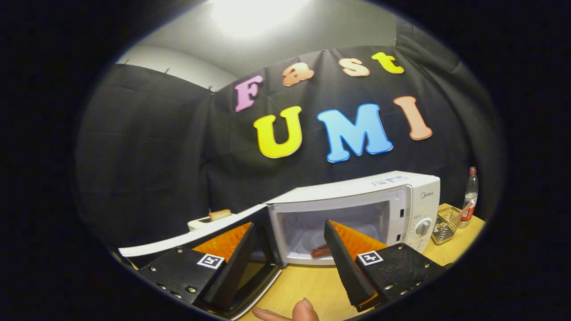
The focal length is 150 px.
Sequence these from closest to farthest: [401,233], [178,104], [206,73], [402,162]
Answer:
[401,233], [402,162], [178,104], [206,73]

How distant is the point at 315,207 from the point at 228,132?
3.046ft

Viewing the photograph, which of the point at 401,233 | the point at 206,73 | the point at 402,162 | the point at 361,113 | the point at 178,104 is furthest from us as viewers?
the point at 206,73

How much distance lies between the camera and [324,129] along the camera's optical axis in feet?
2.37

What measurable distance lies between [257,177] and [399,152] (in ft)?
2.57

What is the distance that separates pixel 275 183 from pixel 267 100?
0.63m

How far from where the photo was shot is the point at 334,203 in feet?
0.80

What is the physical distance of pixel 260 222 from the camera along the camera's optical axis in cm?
26.7

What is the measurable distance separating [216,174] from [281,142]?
529 mm

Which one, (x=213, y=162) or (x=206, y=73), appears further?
(x=206, y=73)

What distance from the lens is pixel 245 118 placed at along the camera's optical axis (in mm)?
931

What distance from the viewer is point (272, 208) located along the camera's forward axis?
0.956ft

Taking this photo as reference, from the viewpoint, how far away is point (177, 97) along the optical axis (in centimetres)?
79.4

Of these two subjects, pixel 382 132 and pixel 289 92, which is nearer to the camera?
pixel 382 132

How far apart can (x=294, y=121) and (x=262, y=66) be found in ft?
7.39

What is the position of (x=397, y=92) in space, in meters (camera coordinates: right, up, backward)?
(0.637, 0.504, -0.575)

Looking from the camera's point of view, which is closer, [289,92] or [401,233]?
[401,233]

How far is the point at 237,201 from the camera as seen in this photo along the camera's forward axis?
85.4 centimetres

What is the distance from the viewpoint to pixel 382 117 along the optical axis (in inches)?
24.06

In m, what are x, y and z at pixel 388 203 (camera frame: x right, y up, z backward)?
(0.193, -0.085, -0.233)

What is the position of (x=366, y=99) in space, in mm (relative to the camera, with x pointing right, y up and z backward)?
(423, 423, -651)

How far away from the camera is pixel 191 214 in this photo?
75.3cm

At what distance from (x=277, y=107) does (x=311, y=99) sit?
22.3cm
